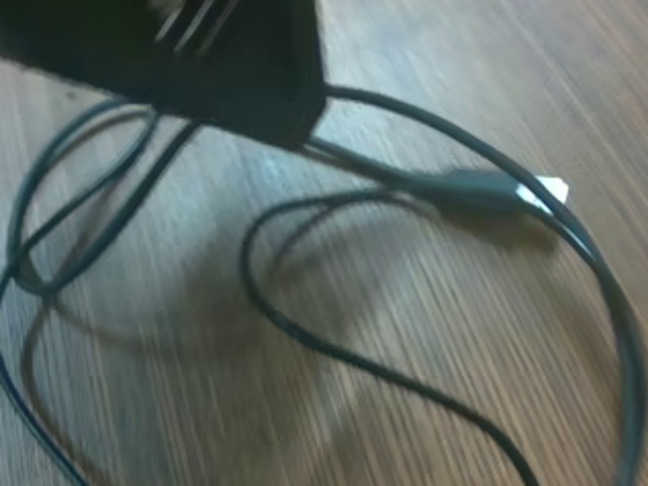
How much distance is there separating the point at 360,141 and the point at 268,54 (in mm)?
129

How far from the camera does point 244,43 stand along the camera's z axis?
114 millimetres

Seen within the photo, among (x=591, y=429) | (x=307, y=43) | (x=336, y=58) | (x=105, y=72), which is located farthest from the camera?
(x=336, y=58)

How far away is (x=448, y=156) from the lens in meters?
0.244

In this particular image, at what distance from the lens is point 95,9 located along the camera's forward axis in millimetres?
86

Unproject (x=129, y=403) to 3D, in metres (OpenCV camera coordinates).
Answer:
(-0.062, 0.052, 0.206)

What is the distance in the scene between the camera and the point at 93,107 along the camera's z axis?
0.263 meters

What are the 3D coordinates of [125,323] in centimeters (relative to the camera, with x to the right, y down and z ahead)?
(-6.7, 2.7, 21.9)

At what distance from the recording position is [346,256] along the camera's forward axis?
22.7 centimetres

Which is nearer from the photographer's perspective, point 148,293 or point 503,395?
point 503,395

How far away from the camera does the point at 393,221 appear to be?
233mm

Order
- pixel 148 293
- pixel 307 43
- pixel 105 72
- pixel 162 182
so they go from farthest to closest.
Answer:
1. pixel 162 182
2. pixel 148 293
3. pixel 307 43
4. pixel 105 72

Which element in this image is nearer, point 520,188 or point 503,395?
point 503,395

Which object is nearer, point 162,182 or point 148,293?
point 148,293

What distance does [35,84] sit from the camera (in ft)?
0.889

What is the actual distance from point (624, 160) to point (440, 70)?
0.074 metres

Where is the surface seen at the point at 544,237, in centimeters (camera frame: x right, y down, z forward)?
(7.3, -0.1, 22.7)

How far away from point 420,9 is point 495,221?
0.101 meters

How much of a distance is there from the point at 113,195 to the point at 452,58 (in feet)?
0.459

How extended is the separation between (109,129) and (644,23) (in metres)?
0.211

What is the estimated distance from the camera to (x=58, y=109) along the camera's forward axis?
0.866 ft

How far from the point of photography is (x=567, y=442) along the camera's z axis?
7.71 inches
